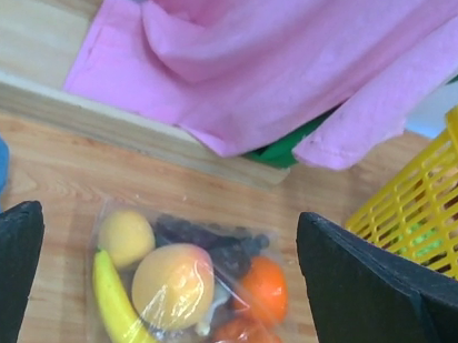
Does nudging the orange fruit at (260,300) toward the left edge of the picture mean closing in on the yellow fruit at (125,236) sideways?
yes
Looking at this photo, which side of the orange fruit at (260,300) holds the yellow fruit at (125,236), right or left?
left
